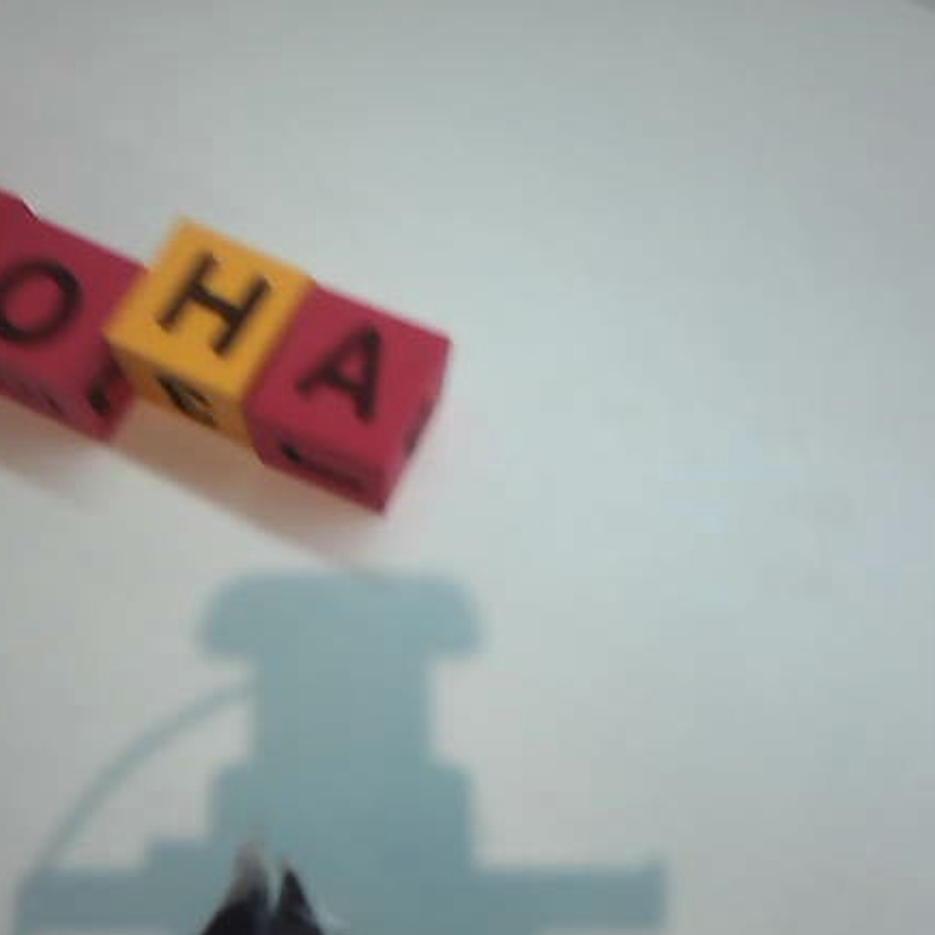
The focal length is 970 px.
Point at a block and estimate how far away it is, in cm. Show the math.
Location: (200, 323)
Edge pixels: (168, 404), (241, 244)
Apparent size = √((241 − 168)² + (404 − 244)²) = 176 px
Real size ≈ 6.0 cm
Depth = focal length × real size ÷ apparent size = 970 × 6.0 ÷ 176 = 33.1 cm
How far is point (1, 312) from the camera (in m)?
0.317
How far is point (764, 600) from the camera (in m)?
0.335
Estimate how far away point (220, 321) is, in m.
0.316
